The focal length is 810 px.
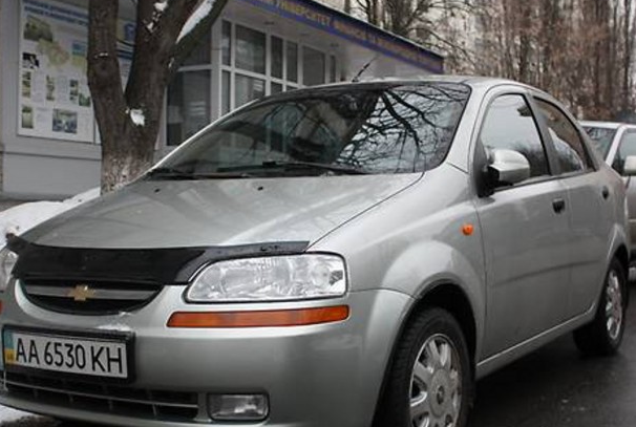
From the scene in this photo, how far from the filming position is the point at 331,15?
500 inches

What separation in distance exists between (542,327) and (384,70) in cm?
1239

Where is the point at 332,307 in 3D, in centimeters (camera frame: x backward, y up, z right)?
(-283, -33, 5)

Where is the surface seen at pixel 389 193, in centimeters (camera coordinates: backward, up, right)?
(-334, 8, 30)

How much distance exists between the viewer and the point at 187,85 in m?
12.8

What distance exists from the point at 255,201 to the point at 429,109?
3.93ft

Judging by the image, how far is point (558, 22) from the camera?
21391 mm

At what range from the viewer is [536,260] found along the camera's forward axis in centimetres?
415

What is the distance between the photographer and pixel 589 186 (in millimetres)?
5008

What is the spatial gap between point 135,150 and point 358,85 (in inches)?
89.4

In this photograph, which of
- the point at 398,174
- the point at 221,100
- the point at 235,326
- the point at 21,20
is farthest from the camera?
the point at 221,100

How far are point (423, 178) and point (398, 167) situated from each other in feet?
0.58

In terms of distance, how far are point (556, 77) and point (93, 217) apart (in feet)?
65.0

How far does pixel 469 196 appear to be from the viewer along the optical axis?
3.71 meters

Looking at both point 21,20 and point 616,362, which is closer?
point 616,362

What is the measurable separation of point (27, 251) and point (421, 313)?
163 centimetres

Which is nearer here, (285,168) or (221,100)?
(285,168)

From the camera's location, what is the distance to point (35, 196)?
10.5 m

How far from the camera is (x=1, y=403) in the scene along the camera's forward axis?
3.24 m

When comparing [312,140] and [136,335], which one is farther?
[312,140]

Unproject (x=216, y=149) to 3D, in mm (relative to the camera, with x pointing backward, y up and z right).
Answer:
(-4344, 345, -546)

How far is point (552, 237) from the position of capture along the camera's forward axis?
14.3ft

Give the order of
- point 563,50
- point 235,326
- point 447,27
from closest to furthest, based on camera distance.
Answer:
point 235,326, point 563,50, point 447,27
